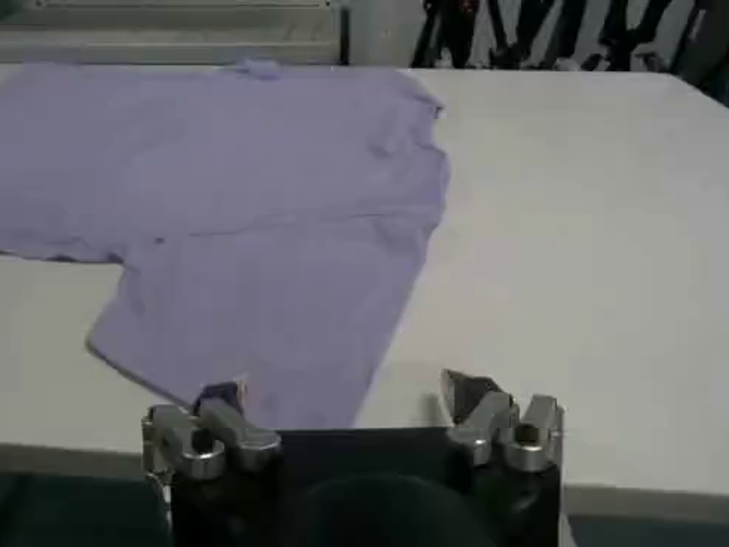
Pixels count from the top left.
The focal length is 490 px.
Quick one: the point at (282, 146) or the point at (682, 118), which is farther out from the camera?
The point at (682, 118)

Depth of the shirt at (229, 177) from the viewer?
418 mm

Next, the distance between the point at (107, 161) and the shirt at (229, 177).
125 mm

Let me know the depth of the point at (640, 63).
1314 mm

How much distance lies between the point at (689, 213) and the point at (691, 162), point to point?
99 mm

Which object, the point at (107, 161) or the point at (564, 327), has more distance to the camera?
The point at (107, 161)

